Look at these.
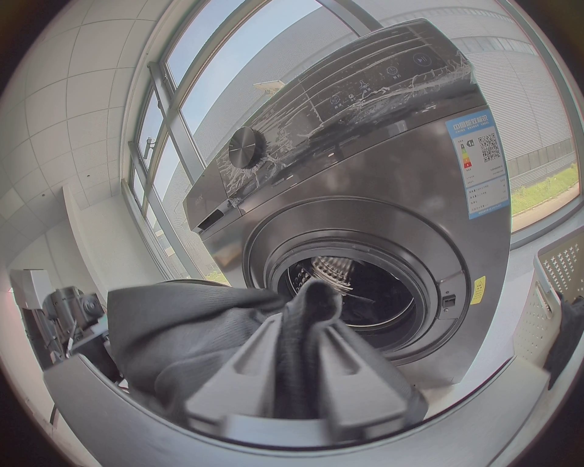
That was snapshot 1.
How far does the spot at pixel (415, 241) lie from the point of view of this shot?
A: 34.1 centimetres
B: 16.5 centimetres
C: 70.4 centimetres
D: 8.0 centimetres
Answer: B
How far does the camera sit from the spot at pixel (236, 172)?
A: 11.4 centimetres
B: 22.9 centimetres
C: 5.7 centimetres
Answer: B
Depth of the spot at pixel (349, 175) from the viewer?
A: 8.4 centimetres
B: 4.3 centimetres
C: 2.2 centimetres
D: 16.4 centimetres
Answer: D
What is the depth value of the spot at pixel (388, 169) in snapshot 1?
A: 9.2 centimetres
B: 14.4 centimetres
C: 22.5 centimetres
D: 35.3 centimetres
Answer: B
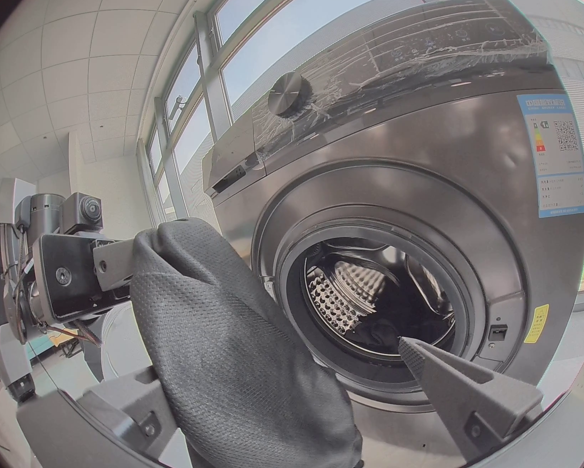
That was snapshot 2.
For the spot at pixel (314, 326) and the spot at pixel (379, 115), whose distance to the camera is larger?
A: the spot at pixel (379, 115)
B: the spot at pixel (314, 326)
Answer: B
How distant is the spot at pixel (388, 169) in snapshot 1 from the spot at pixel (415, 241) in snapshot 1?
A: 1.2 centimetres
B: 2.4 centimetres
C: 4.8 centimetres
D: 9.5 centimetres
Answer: D
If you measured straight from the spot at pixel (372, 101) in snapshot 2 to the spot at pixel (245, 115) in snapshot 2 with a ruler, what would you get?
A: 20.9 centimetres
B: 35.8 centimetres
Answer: A
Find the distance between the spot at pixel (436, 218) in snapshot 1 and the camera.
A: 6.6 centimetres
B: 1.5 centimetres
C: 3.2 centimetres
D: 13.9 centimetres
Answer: D
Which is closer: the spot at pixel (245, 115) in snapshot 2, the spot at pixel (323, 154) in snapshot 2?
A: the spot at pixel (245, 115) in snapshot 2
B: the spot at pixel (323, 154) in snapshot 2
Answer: B
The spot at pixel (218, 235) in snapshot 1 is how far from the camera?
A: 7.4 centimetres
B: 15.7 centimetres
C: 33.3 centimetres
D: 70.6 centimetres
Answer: C
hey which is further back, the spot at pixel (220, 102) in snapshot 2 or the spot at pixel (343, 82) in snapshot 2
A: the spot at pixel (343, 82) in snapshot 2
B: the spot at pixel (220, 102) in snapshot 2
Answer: B
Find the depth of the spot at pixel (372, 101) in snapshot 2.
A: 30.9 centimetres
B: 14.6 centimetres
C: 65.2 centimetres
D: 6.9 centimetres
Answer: B
